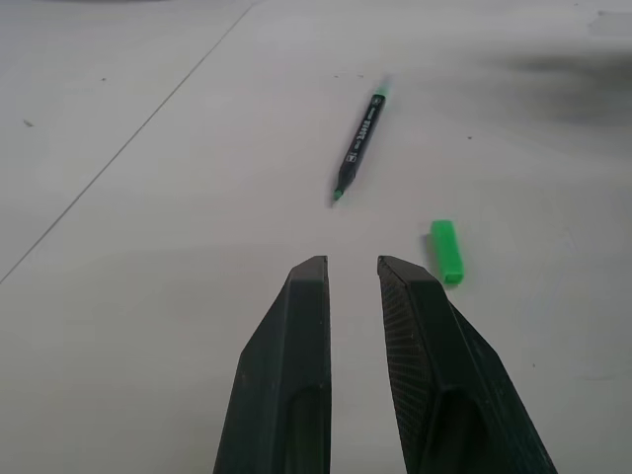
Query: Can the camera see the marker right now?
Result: yes
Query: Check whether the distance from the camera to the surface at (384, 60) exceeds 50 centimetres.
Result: no
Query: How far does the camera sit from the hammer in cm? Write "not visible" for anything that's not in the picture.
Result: not visible
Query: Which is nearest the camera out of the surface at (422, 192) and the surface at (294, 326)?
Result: the surface at (294, 326)
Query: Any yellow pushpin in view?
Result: no
